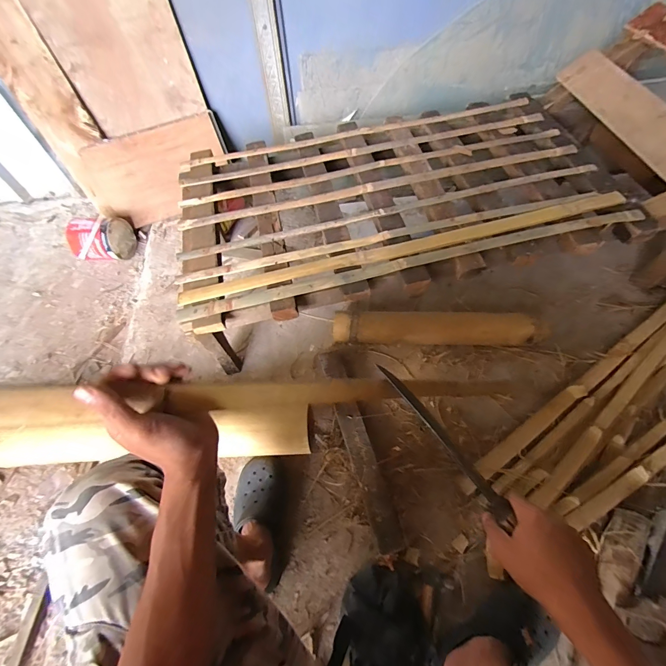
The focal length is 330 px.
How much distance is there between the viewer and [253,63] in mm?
1219

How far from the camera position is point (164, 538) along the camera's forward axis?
1.017 ft

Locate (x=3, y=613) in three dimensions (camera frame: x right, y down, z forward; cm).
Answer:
(-74.0, 63.1, 73.9)

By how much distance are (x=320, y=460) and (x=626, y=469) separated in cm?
71.8

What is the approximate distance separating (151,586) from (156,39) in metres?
1.41

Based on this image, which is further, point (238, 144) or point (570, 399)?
point (238, 144)

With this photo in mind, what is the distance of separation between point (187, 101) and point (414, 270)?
3.480 ft

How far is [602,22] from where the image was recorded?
1072mm

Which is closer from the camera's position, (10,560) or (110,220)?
(10,560)

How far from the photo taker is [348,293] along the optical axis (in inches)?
28.27

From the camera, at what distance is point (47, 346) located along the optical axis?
3.669 feet

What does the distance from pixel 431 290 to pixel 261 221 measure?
597 mm

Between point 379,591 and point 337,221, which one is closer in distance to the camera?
point 379,591

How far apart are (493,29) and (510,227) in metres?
0.82

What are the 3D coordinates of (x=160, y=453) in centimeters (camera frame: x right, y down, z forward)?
(-15.5, 10.9, 29.7)

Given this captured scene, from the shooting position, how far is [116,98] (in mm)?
1103

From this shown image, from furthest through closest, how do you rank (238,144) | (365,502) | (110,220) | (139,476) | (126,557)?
1. (238,144)
2. (110,220)
3. (365,502)
4. (139,476)
5. (126,557)

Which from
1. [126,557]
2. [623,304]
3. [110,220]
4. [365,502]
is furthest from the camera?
[110,220]

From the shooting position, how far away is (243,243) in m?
0.80

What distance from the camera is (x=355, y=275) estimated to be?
728 millimetres

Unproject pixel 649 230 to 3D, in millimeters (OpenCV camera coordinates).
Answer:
(728, -235, 756)

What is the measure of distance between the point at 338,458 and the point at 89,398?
2.175 feet

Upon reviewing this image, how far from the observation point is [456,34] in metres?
1.08
